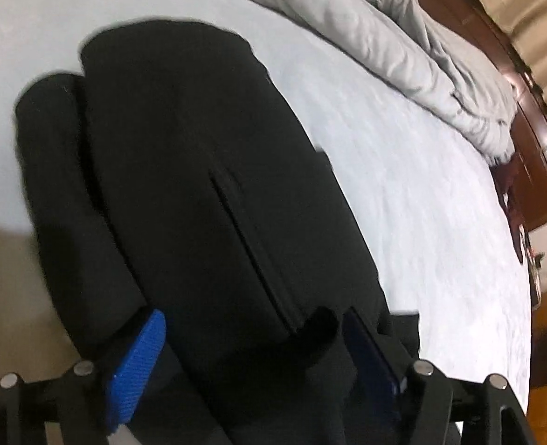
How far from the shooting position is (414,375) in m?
0.068

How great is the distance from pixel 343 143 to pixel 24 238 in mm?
329

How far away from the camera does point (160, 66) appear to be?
0.144 meters

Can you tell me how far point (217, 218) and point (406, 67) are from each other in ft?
2.108

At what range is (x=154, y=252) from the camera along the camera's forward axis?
119 mm

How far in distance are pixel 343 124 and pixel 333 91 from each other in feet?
0.229

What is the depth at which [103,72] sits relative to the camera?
0.448 feet

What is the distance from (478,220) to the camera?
0.648 meters

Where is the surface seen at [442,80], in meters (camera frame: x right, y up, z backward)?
(0.485, 0.410, -0.642)

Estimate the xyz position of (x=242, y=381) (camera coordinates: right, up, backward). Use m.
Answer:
(-0.013, -0.071, -0.114)

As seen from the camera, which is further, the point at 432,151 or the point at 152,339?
the point at 432,151

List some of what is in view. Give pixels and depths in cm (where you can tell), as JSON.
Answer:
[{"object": "white bed sheet", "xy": [417, 222], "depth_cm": 38.3}, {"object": "dark wooden headboard", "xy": [533, 110]}, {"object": "grey duvet", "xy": [370, 12], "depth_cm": 48.6}]

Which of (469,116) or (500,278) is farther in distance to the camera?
(469,116)

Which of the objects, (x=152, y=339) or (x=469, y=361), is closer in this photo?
(x=152, y=339)

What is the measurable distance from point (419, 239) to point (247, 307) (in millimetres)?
330

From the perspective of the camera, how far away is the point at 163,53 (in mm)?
147

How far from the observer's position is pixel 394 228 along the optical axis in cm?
33.0

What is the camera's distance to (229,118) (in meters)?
0.146
